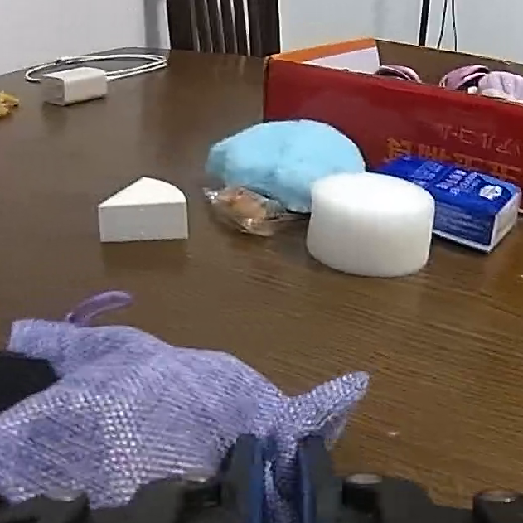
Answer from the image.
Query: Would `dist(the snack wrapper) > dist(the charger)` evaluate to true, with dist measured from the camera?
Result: no
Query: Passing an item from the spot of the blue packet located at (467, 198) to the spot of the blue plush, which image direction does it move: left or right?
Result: left
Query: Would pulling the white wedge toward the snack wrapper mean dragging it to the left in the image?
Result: no
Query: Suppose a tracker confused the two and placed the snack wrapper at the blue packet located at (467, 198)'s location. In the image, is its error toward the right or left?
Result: right
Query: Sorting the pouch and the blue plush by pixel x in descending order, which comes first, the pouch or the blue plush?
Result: the blue plush
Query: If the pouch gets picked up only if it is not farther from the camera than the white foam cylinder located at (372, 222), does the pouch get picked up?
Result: yes
